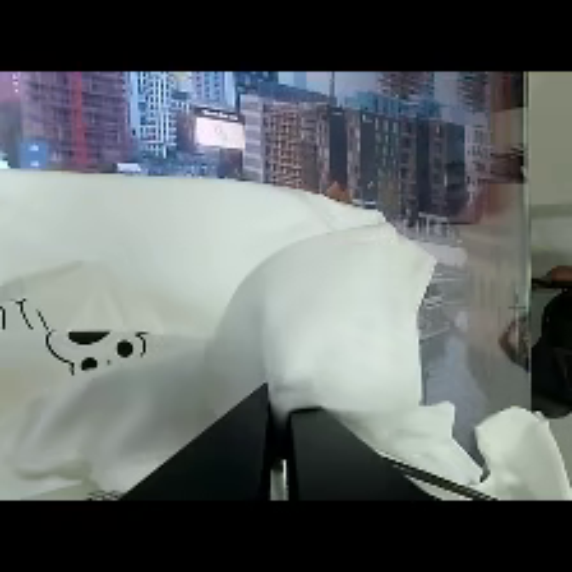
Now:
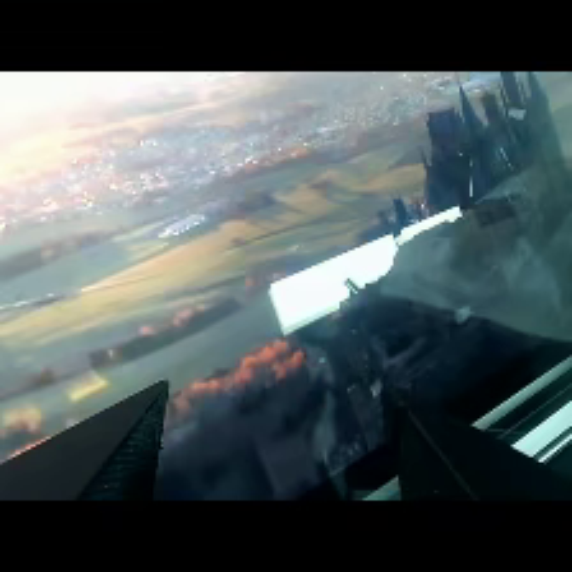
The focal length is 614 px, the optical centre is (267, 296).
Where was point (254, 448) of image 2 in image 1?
out of view
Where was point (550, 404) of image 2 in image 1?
out of view
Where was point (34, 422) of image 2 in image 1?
out of view
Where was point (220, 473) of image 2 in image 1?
out of view
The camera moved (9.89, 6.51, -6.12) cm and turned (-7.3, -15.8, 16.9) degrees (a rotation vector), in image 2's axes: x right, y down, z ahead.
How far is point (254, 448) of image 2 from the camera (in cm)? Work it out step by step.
In image 1: out of view, so can't triangulate
Depth by eye ≈ 48.8 cm
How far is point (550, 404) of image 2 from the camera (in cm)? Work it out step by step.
In image 1: out of view, so can't triangulate
Depth by eye ≈ 67.3 cm
